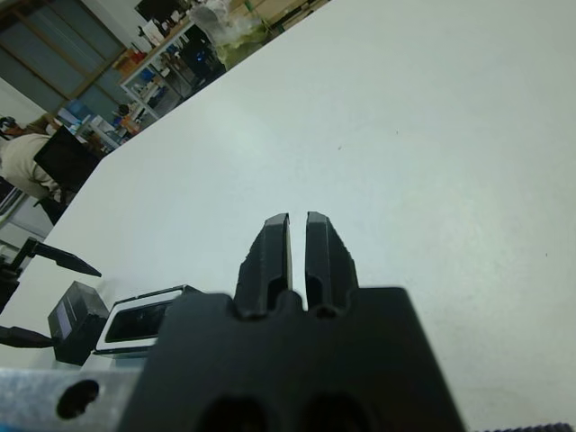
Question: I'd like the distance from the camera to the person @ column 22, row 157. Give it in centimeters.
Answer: approximately 184.7 centimeters

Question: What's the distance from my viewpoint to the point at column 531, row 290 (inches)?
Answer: approximately 4.5 inches

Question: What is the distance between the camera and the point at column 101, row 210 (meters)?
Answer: approximately 0.554 meters

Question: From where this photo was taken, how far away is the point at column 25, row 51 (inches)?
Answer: approximately 143.1 inches

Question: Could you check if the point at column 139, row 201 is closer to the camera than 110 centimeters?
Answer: yes

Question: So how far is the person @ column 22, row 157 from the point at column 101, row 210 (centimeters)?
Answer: approximately 207.4 centimeters

